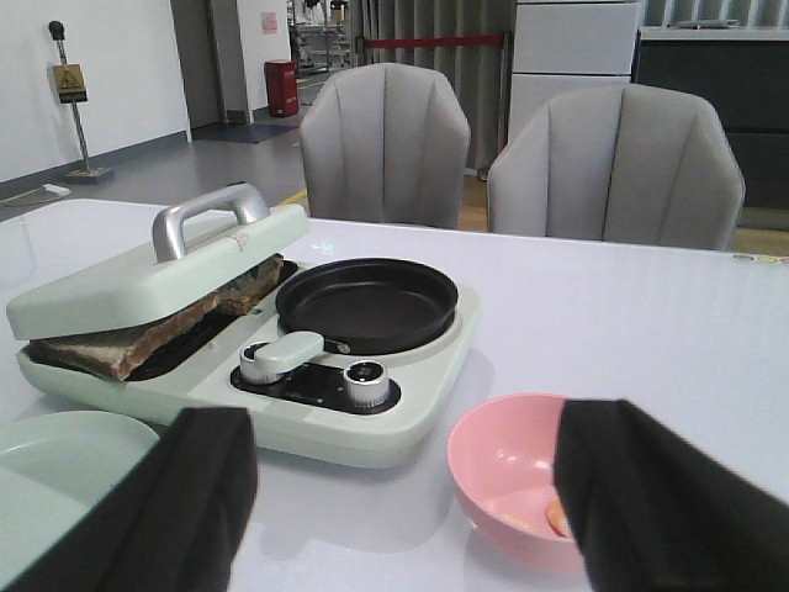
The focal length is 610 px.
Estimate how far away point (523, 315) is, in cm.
67.2
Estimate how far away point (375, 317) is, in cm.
55.0
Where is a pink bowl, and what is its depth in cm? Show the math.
Position in the image: (493, 463)
Endpoints: (502, 396), (520, 564)
Size in pixels = sqrt((520 - 502)**2 + (564 - 396)**2) = 169 px
Physical size ~ 11.3 cm
Depth = focal length * physical size / size in pixels = 610 * 11.3 / 169 = 40.8 cm
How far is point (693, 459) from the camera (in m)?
0.079
